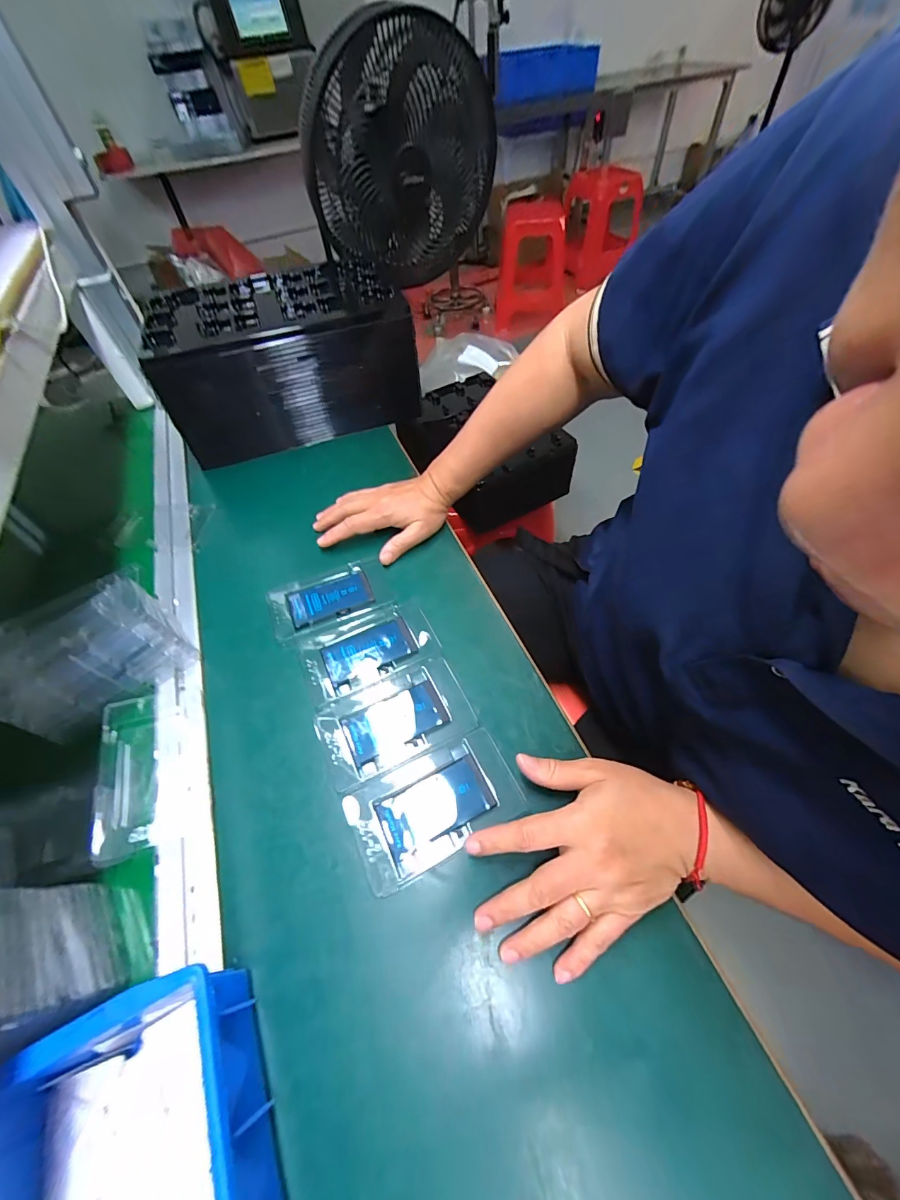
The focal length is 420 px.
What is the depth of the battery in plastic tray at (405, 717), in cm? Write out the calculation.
Opposite edges: (325, 754), (460, 687)
True size ≈ 13.1 cm
Size in pixels = √((460 − 325)² + (754 − 687)²) = 151 px
Distance = focal length × true size ÷ size in pixels = 420 × 13.1 ÷ 151 = 36.4 cm
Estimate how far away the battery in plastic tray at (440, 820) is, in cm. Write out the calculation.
Opposite edges: (359, 851), (507, 769)
True size ≈ 13.1 cm
Size in pixels = √((507 − 359)² + (851 − 769)²) = 169 px
Distance = focal length × true size ÷ size in pixels = 420 × 13.1 ÷ 169 = 32.6 cm
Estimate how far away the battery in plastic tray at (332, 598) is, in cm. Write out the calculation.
Opposite edges: (272, 618), (370, 581)
True size ≈ 11.2 cm
Size in pixels = √((370 − 272)² + (618 − 581)²) = 105 px
Distance = focal length × true size ÷ size in pixels = 420 × 11.2 ÷ 105 = 44.8 cm
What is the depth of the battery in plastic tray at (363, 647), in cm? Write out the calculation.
Opposite edges: (307, 674), (427, 621)
True size ≈ 12.8 cm
Size in pixels = √((427 − 307)² + (674 − 621)²) = 131 px
Distance = focal length × true size ÷ size in pixels = 420 × 12.8 ÷ 131 = 41.0 cm
